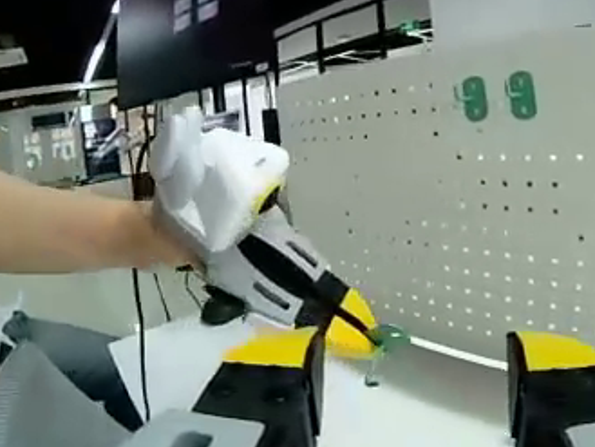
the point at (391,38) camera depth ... 3.773m
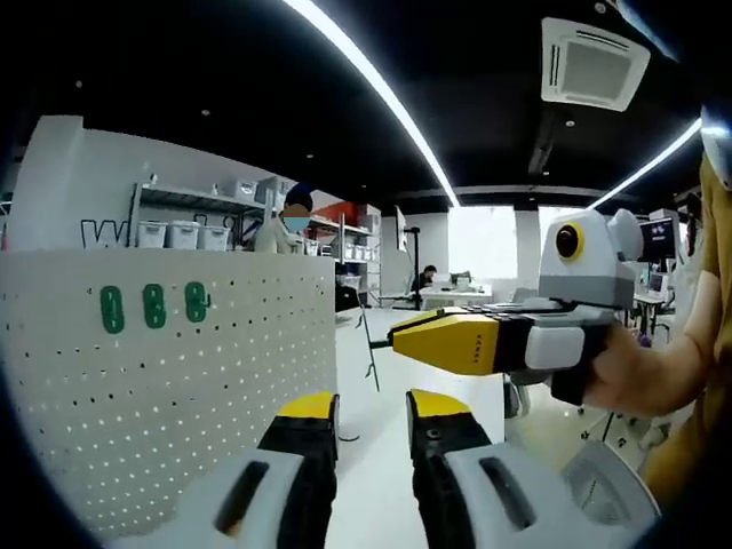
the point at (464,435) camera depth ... 0.068m
